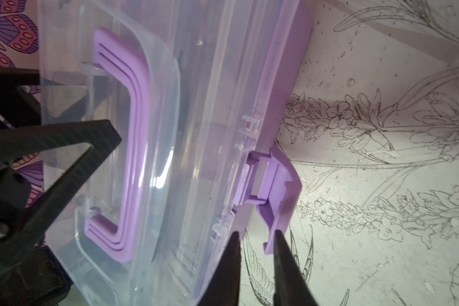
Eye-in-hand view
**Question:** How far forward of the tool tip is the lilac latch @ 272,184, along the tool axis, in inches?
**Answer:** Close to 1.8 in.

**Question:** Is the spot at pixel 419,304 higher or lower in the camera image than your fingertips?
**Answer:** In the camera image, the spot at pixel 419,304 appears lower than the fingertips.

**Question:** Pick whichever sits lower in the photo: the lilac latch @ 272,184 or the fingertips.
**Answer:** In the photo, the fingertips appear lower than the lilac latch @ 272,184.

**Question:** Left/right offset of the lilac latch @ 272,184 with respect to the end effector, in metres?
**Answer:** Looks like 0.010 m to the right.

